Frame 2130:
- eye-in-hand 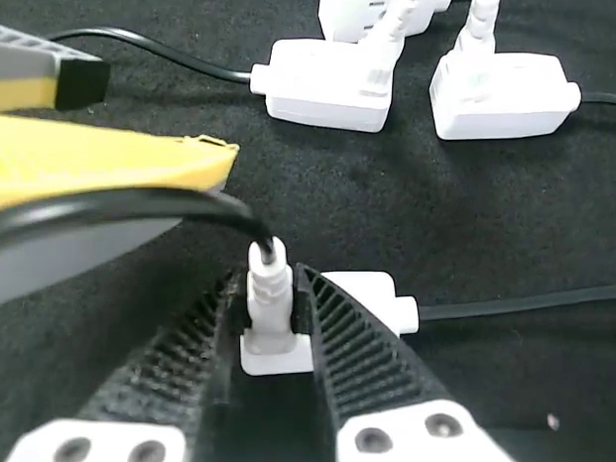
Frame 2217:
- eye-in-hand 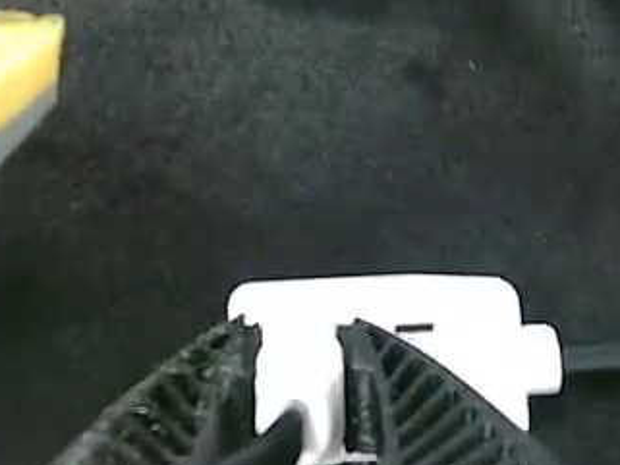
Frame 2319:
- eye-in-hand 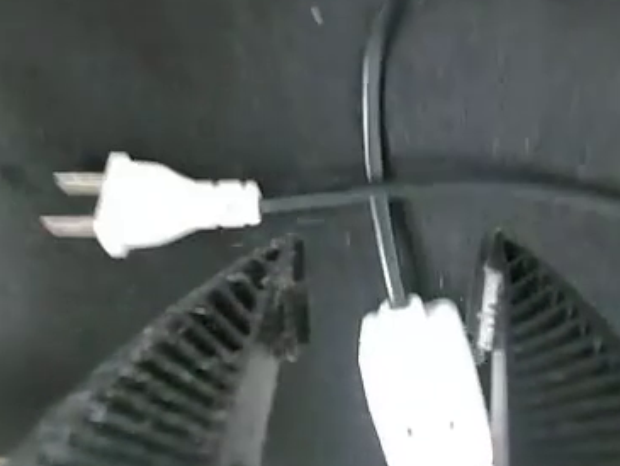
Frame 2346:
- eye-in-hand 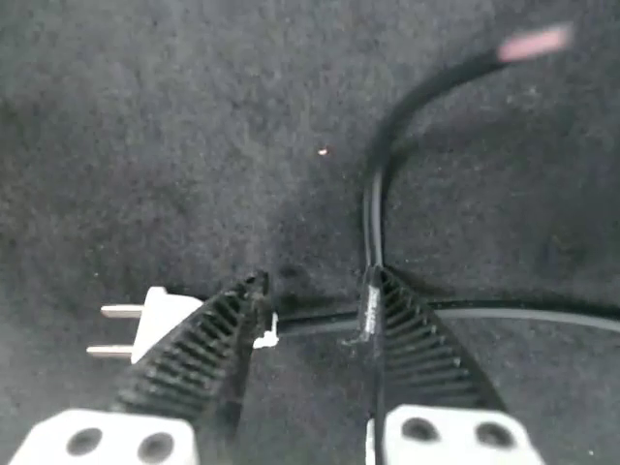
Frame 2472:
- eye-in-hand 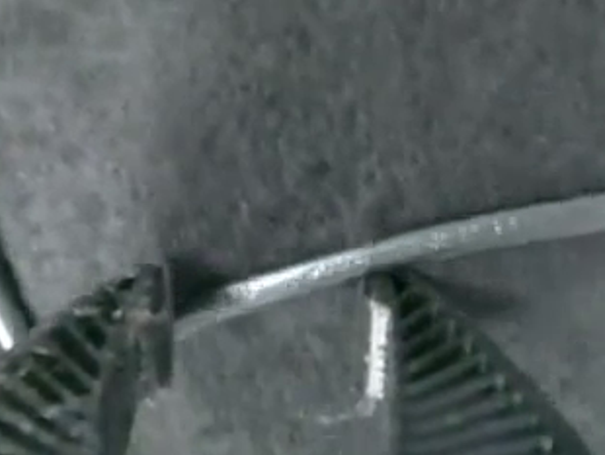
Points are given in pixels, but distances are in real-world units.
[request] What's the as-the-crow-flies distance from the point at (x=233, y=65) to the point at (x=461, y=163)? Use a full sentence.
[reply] The vector from the point at (x=233, y=65) to the point at (x=461, y=163) has a length of 3.1 cm.
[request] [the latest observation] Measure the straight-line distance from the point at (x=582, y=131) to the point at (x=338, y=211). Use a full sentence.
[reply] Measured point to point, the point at (x=582, y=131) and the point at (x=338, y=211) are 3.1 cm apart.
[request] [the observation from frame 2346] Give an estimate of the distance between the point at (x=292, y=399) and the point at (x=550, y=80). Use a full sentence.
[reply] Going straight from the point at (x=292, y=399) to the point at (x=550, y=80) covers 12.0 cm.
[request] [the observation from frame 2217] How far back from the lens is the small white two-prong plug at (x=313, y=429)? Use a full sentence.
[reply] The range from the camera to the small white two-prong plug at (x=313, y=429) is 12.3 cm.
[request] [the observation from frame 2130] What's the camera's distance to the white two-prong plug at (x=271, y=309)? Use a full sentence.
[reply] The distance between the lens and the white two-prong plug at (x=271, y=309) is 11.7 cm.
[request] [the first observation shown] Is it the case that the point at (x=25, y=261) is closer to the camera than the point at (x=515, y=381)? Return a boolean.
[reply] true
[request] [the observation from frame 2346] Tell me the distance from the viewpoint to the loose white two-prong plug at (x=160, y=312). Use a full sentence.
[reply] The loose white two-prong plug at (x=160, y=312) sits 13.7 cm from the camera.
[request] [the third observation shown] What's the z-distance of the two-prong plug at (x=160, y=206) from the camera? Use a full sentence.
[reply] The distance between the lens and the two-prong plug at (x=160, y=206) is 20.6 cm.
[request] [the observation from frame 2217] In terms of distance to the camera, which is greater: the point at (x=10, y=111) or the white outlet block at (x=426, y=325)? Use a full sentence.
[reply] As for the point at (x=10, y=111) and the white outlet block at (x=426, y=325), the farther away is the white outlet block at (x=426, y=325).
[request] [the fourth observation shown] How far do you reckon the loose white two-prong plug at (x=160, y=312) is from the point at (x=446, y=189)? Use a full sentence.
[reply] Measured point to point, the loose white two-prong plug at (x=160, y=312) and the point at (x=446, y=189) are 9.2 cm apart.
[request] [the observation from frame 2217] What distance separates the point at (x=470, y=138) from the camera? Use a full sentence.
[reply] Seen from the camera, the point at (x=470, y=138) lies at a depth of 16.8 cm.
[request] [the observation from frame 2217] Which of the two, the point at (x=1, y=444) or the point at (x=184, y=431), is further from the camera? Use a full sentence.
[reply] Depth comparison of the point at (x=1, y=444) and the point at (x=184, y=431): the farther is the point at (x=1, y=444).
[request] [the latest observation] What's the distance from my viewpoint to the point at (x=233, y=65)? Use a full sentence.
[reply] The z-distance from the camera to the point at (x=233, y=65) is 10.6 cm.
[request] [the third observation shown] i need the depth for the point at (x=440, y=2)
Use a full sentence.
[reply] Along the camera's viewing axis, the point at (x=440, y=2) is 17.4 cm out.
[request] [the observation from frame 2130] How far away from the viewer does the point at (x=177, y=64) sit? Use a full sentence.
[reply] The point at (x=177, y=64) has a depth from the camera of 19.7 cm.
